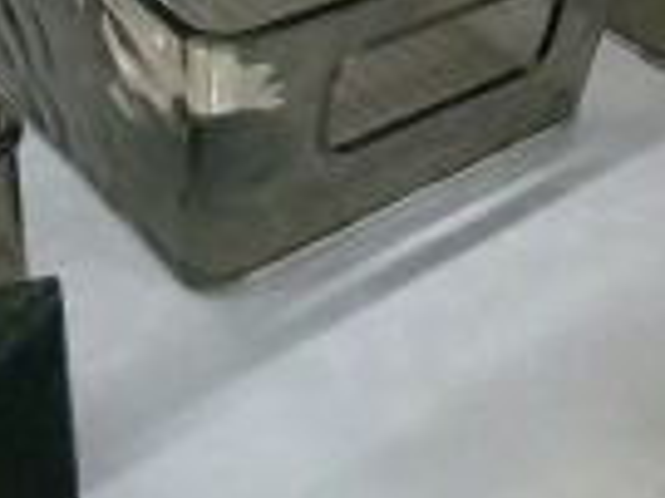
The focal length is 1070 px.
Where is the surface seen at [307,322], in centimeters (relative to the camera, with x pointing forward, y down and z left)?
(27.0, 1.9, 0.6)

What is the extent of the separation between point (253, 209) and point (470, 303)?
63 millimetres

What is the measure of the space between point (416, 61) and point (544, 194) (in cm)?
5.5

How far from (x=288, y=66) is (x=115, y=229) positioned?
0.077m

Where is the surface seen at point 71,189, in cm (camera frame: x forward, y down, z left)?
(29.6, -1.6, 7.1)

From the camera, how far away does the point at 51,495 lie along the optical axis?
0.300ft

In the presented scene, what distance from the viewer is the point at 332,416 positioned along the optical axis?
24.9cm

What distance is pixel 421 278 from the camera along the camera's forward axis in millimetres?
285

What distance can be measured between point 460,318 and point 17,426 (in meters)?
0.200

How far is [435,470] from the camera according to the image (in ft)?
0.790

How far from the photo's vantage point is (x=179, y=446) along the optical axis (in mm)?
239

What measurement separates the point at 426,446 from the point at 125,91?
4.28 inches

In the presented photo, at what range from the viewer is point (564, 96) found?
1.079 feet

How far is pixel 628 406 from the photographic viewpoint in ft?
0.851

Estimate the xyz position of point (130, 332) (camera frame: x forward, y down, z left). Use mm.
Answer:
(262, 20, 48)

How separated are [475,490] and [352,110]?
119 mm

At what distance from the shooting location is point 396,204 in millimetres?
305

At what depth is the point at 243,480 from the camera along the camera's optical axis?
0.768 feet
